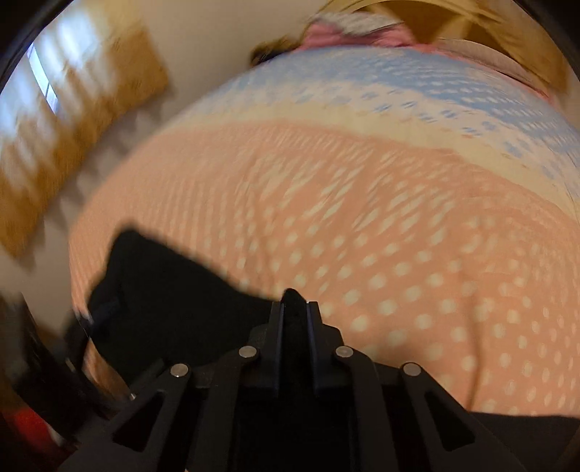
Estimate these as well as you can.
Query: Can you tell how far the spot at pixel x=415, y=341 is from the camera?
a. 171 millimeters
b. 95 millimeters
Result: b. 95 millimeters
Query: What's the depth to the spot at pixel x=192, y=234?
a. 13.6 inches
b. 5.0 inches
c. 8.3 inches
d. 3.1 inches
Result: c. 8.3 inches
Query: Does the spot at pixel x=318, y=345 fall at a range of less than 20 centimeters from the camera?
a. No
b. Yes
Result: b. Yes
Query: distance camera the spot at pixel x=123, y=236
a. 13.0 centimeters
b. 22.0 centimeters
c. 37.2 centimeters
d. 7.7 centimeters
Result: b. 22.0 centimeters
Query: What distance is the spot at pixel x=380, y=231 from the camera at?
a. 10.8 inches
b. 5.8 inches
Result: b. 5.8 inches
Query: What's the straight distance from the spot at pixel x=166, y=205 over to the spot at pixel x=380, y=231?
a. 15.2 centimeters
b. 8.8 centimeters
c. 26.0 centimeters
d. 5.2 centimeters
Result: c. 26.0 centimeters
